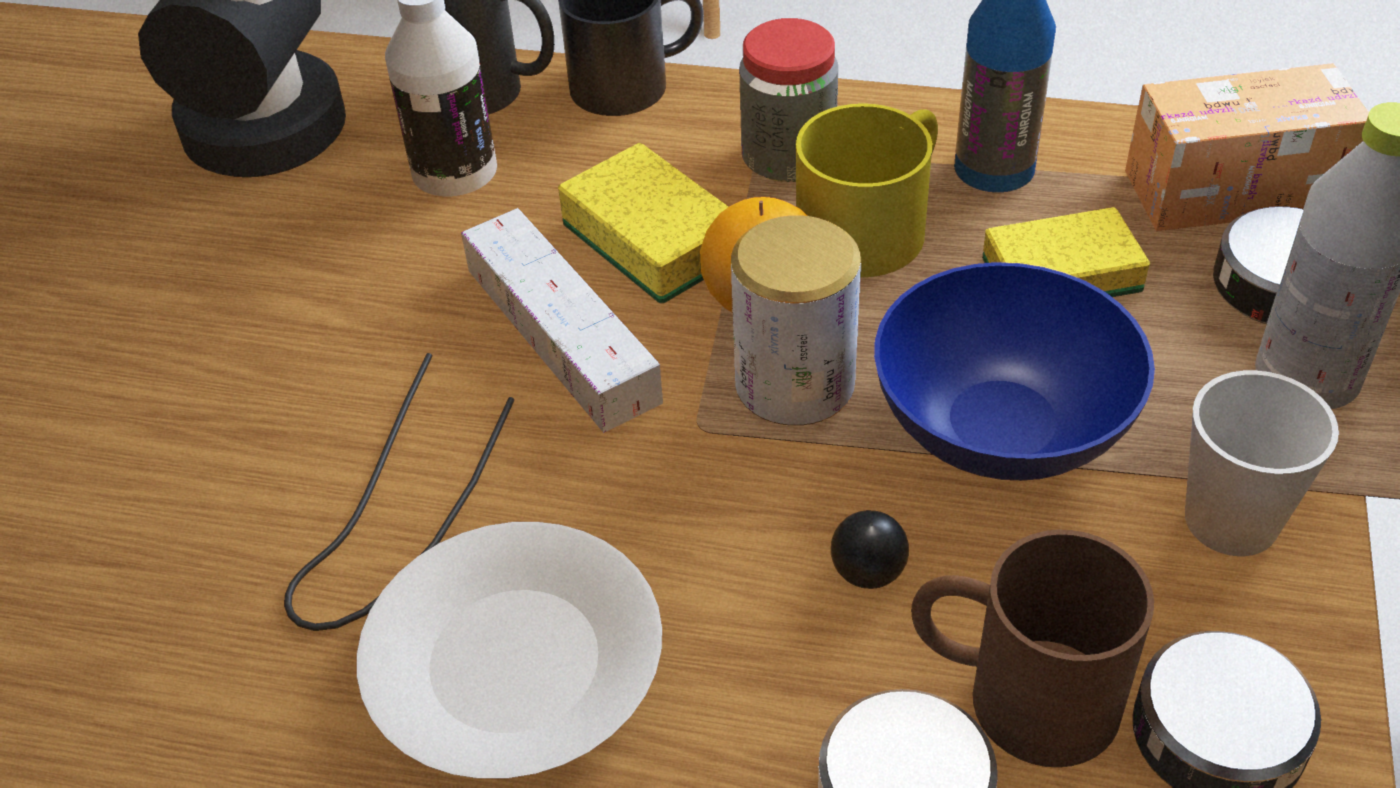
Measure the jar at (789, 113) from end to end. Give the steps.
Actual size ≈ 11.1 cm
Edges: (789, 18), (789, 181)
Size in pixels = 181 - 18 = 163 px
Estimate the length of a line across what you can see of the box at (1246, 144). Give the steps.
Actual size ≈ 9.2 cm
Edges: (1239, 73), (1254, 210)
Size in pixels = sqrt((1254 - 1239)^2 + (210 - 73)^2) = 138 px
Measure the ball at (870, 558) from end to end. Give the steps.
Actual size ≈ 4.2 cm
Edges: (870, 510), (870, 588)
Size in pixels = 588 - 510 = 78 px
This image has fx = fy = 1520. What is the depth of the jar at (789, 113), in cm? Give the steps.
Depth = focal length * actual size / size in pixels = 1520 * 11.1 / 163 = 103.5 cm
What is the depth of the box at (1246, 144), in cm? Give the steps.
Depth = focal length * actual size / size in pixels = 1520 * 9.2 / 138 = 101.3 cm
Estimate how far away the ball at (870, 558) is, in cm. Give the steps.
Depth = focal length * actual size / size in pixels = 1520 * 4.2 / 78 = 81.8 cm
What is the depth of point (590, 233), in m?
1.03
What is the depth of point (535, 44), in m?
2.54
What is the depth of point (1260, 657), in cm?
75.7
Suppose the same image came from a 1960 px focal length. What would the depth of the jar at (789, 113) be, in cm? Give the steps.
Depth = focal length * actual size / size in pixels = 1960 * 11.1 / 163 = 133.5 cm
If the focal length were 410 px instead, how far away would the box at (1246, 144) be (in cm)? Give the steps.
Depth = focal length * actual size / size in pixels = 410 * 9.2 / 138 = 27.3 cm
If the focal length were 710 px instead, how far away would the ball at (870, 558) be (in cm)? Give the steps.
Depth = focal length * actual size / size in pixels = 710 * 4.2 / 78 = 38.2 cm
